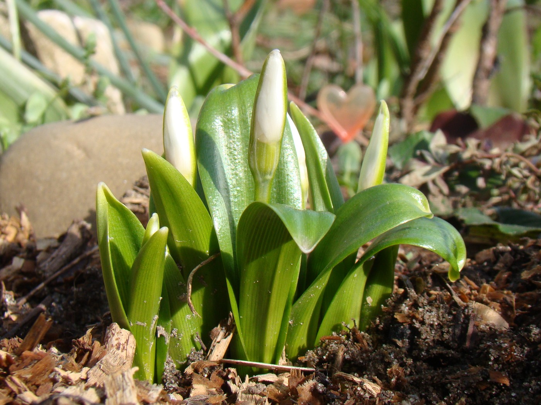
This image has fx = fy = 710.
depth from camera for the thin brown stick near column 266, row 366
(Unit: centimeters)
17.1 centimeters.

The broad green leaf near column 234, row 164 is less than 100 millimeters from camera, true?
No.

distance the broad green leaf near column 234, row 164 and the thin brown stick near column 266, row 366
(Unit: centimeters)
4.9 centimeters.

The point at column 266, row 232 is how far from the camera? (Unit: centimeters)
15.1 centimeters.

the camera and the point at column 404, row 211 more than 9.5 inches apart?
No.

